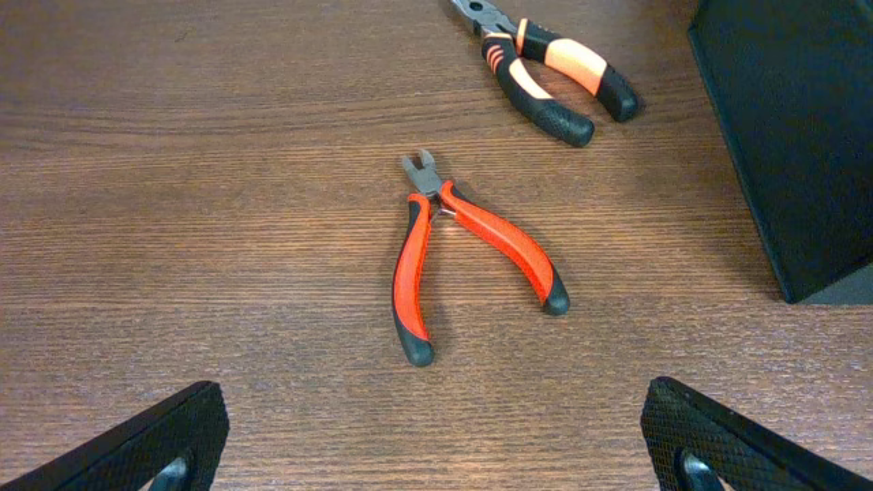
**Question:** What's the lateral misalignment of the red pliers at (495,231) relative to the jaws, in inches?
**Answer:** Right 1 in.

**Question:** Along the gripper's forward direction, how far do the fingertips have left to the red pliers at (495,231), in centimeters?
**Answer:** Roughly 11 cm.

